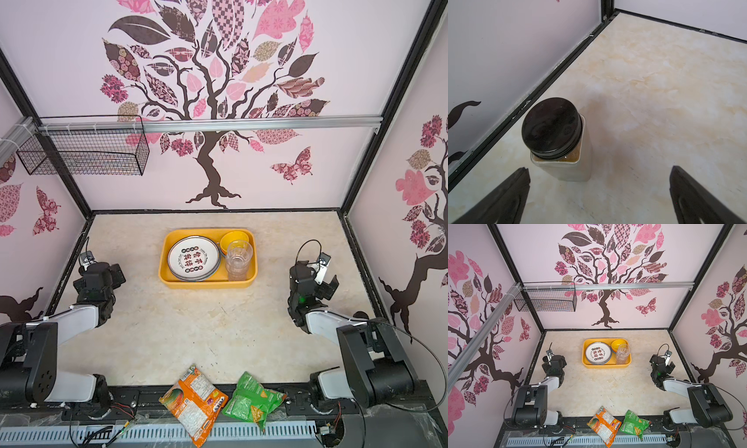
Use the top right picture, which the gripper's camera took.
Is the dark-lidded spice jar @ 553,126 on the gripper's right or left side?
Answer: The dark-lidded spice jar @ 553,126? left.
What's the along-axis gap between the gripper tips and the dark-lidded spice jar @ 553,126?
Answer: Roughly 2.3 cm ahead of the tips.
